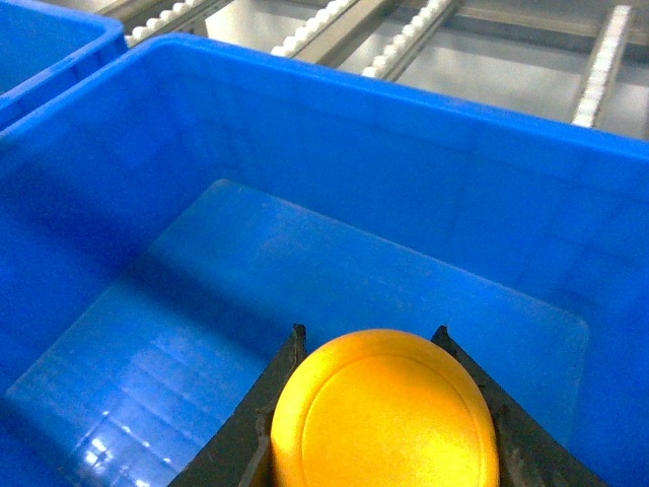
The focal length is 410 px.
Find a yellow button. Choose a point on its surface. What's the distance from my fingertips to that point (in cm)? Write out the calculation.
Where the fingertips would meet: at (365, 347), depth ≈ 10.1 cm
Yellow button: at (385, 416), depth ≈ 6.7 cm
Forward = object depth - fingertip depth = 6.7 - 10.1 = -3.4 cm
Right of the fingertips ≈ 0.0 cm
Down from the fingertips ≈ 0.4 cm
Straight-line distance = sqrt(forward^2 + right^2 + down^2) = sqrt((-3.4)^2 + 0.0^2 + 0.4^2) = 3.4 cm
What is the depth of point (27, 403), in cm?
32.7
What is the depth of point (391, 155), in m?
0.298
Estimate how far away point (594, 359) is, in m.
0.288
